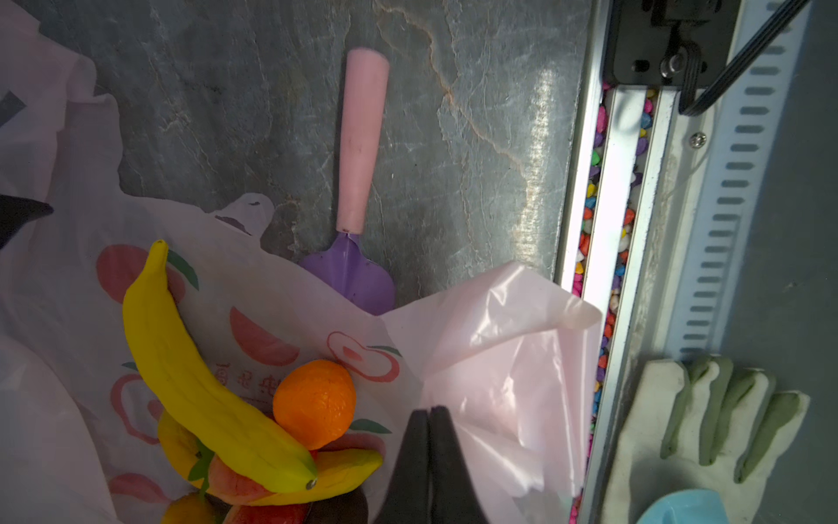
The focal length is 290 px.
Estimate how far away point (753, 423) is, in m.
0.238
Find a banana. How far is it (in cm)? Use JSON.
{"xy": [248, 441], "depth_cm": 19.8}
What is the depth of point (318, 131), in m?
0.201
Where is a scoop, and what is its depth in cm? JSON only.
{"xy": [356, 277], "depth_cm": 20.8}
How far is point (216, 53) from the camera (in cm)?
19.1
